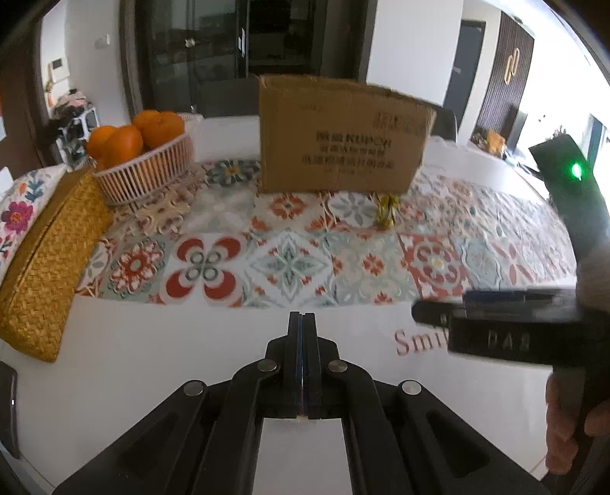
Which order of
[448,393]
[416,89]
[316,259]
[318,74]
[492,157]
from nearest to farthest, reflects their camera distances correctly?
[448,393]
[316,259]
[492,157]
[416,89]
[318,74]

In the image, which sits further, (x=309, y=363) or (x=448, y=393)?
(x=448, y=393)

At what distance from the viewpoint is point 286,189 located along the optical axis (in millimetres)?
328

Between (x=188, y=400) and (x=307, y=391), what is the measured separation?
1.55 inches

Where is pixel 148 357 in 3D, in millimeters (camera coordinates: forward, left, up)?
(164, 143, -99)

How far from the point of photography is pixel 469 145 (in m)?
2.145

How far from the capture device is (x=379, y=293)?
0.232 meters

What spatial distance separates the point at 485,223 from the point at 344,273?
1.056ft

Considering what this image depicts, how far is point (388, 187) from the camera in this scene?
346 mm

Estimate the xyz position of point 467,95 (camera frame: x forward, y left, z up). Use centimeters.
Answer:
(197.5, -203.4, 195.1)

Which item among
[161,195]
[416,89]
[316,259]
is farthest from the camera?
[416,89]

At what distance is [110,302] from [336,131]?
0.336m

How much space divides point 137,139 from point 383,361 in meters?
0.420

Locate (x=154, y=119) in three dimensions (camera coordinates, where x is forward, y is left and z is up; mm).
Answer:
(272, 231, 203)

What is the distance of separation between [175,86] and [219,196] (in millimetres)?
1527

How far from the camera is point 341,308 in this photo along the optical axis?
0.219m

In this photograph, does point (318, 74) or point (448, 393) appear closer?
point (448, 393)

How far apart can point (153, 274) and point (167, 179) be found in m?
0.186

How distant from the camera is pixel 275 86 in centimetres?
32.7

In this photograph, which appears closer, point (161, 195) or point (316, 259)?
point (316, 259)

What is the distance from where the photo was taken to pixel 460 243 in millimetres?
299

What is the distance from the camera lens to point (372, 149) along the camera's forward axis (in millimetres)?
292

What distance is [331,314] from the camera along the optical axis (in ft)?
0.701
